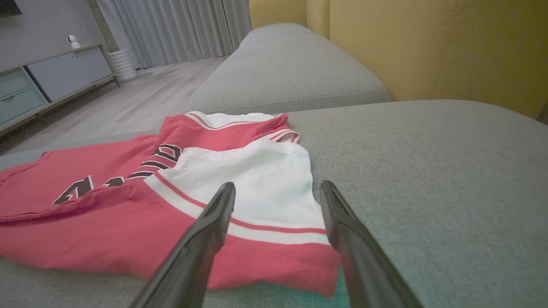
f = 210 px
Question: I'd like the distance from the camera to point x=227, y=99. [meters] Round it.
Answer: It's 0.53m away.

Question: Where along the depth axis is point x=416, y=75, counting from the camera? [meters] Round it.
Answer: Approximately 0.46m.

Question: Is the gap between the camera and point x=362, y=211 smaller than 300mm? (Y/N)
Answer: Y

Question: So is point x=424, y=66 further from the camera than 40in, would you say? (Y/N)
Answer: N

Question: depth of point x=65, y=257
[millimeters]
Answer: Close to 139mm.

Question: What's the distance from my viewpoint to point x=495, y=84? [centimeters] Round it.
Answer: Roughly 40cm.

